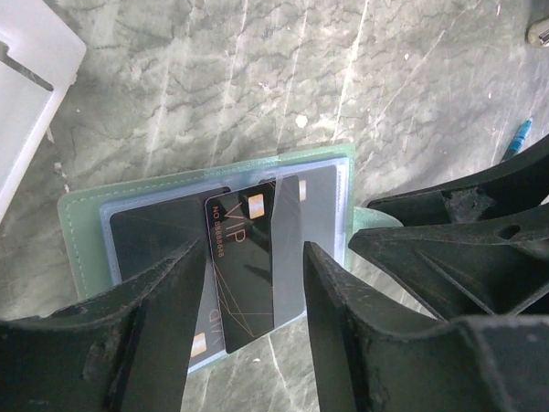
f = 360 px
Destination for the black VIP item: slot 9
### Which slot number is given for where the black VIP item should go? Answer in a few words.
Slot 9

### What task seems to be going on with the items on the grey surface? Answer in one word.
Organizing

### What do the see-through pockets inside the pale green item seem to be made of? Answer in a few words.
Clear plastic

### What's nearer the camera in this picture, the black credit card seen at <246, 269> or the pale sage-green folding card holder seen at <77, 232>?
The pale sage-green folding card holder

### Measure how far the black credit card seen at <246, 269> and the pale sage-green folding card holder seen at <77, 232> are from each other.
8.1 centimetres

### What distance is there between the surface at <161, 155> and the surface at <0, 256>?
6.7 centimetres

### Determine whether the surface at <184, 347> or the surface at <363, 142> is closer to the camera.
The surface at <184, 347>

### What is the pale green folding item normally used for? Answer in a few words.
Holding cards

